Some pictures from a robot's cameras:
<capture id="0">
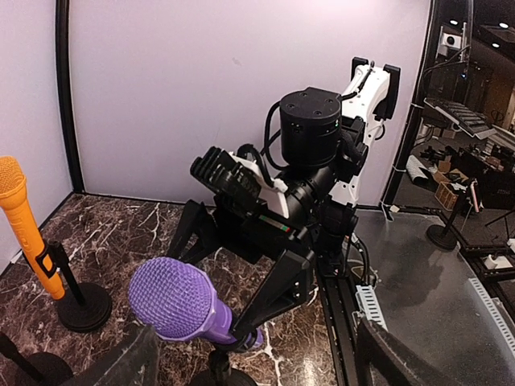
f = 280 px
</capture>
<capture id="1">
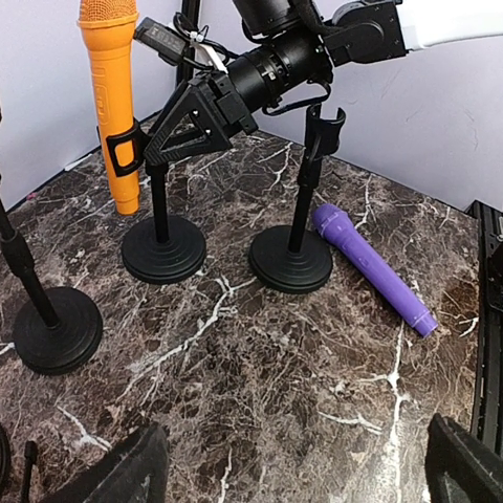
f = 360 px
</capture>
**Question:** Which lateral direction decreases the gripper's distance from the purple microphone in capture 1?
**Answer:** right

